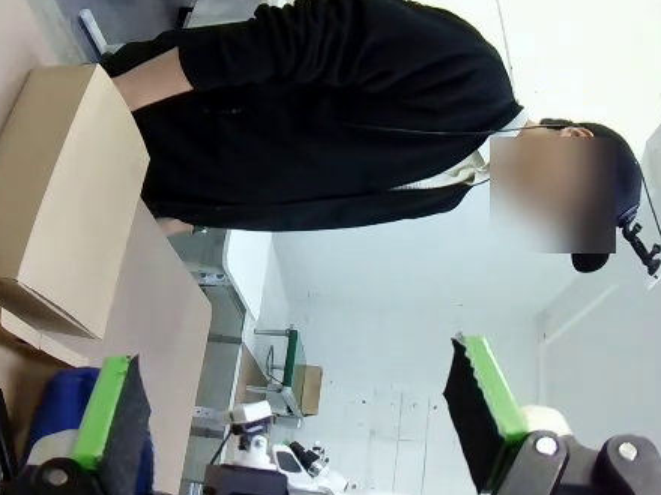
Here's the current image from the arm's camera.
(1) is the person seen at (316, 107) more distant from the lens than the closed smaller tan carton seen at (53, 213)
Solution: Yes.
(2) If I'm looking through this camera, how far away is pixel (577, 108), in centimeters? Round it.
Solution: 296 cm.
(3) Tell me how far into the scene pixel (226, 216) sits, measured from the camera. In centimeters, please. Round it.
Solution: 94 cm.
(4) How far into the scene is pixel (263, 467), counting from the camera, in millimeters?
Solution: 457 mm.
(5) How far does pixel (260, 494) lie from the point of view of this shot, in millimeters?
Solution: 436 mm.
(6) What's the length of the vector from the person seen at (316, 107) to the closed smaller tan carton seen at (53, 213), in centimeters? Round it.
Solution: 47 cm.
